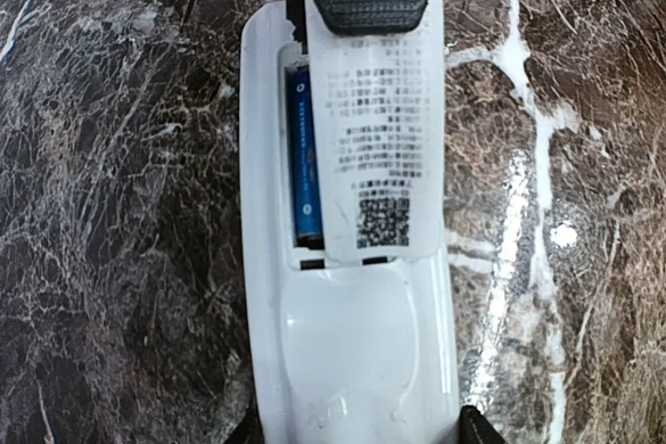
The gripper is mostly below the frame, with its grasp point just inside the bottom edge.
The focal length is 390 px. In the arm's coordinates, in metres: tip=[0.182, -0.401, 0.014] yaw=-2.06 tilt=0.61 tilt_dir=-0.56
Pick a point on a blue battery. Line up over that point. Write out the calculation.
Blue battery: pixel (304, 177)
Going straight down, the gripper lands at: (364, 428)
Gap right in the image ~ -0.013 m
Gap up in the image ~ 0.062 m
Image right, in the arm's axes = (cos(yaw), sin(yaw)) = (cos(-2.06), sin(-2.06)) = (-0.470, -0.883)
Image up, in the arm's axes = (-sin(yaw), cos(yaw)) = (0.883, -0.470)
Move = gap right * image right + gap up * image up = -0.013 * (-0.470, -0.883) + 0.062 * (0.883, -0.470) = (0.061, -0.018) m
Goal = tip + move = (0.182, -0.401) + (0.061, -0.018) = (0.243, -0.419) m
Distance to move = sqrt(0.061**2 + (-0.018)**2) = 0.064 m
Lined up already (within 0.02 m)? 0.064 >= 0.02, so no
